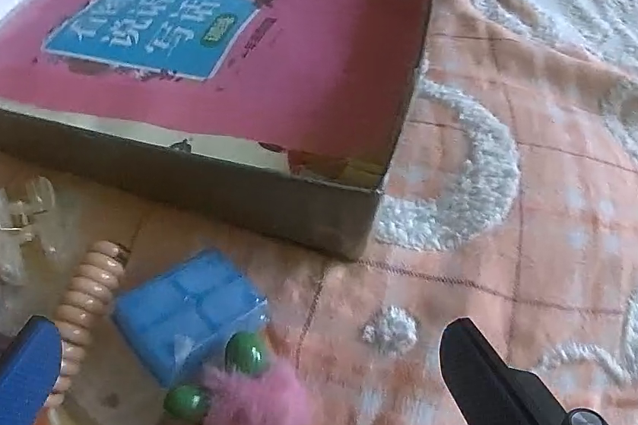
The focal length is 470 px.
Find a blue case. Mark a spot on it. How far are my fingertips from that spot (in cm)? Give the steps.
Where the fingertips would meet: at (256, 321), depth ≈ 12.9 cm
Blue case: at (189, 311), depth ≈ 14.0 cm
Forward = object depth − fingertip depth = 14.0 − 12.9 = 1.1 cm
Right of the fingertips ≈ -2.0 cm
Down from the fingertips ≈ 0.0 cm
Total distance = √(forward² + right² + down²) = √(1.1² + (-2.0)² + 0.0²) = 2.3 cm
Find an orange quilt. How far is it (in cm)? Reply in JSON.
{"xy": [598, 226], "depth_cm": 16.7}
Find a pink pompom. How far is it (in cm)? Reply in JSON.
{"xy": [259, 409], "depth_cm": 12.1}
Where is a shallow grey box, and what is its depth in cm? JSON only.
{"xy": [179, 169], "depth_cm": 16.4}
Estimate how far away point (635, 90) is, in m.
0.203
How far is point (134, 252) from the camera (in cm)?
18.4
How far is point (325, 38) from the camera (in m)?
0.250
